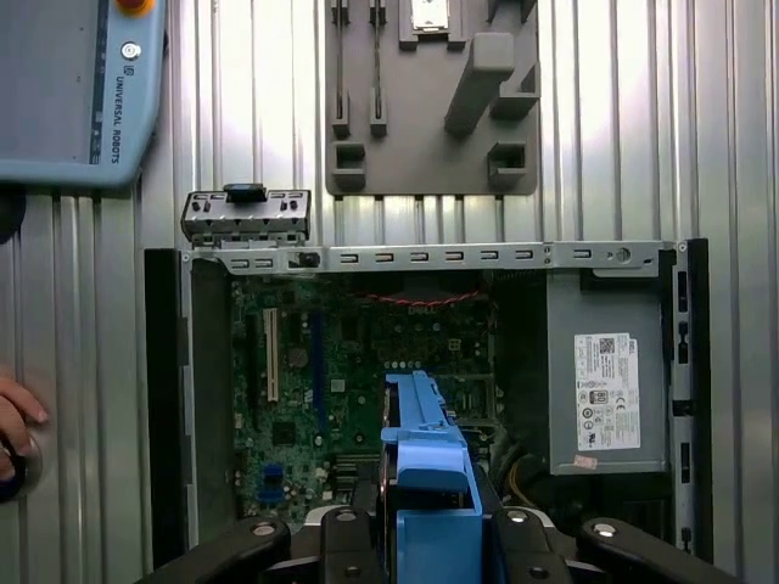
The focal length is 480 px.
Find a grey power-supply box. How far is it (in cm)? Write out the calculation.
Pixel: (607, 385)
Endpoints: (605, 291), (608, 472)
Apparent size = sqrt((608 - 605)^2 + (472 - 291)^2) = 181 px
Actual size ≈ 12.1 cm
Depth = focal length * actual size / apparent size = 480 * 12.1 / 181 = 32.1 cm
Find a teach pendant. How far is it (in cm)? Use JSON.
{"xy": [73, 85], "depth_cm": 44.0}
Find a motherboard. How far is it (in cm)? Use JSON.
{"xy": [365, 366], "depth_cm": 45.9}
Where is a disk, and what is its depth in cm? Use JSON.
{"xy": [425, 487], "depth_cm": 12.6}
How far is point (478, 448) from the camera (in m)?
0.46
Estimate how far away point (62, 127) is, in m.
0.44
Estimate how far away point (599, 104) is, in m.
0.48
